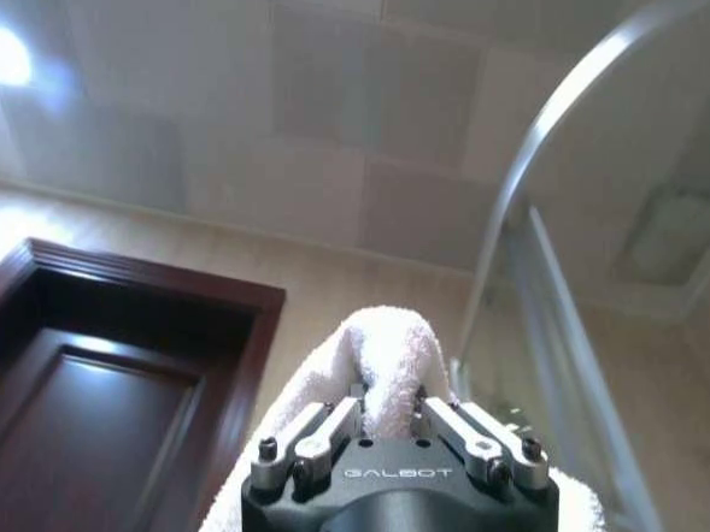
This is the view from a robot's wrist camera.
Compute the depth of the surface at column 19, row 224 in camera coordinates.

~1338 millimetres

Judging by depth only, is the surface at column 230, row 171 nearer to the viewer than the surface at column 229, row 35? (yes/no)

No

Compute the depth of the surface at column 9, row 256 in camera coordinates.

~1200 millimetres

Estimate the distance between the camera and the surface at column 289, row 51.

~1170 millimetres

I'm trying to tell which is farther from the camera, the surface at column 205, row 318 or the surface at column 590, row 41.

The surface at column 205, row 318

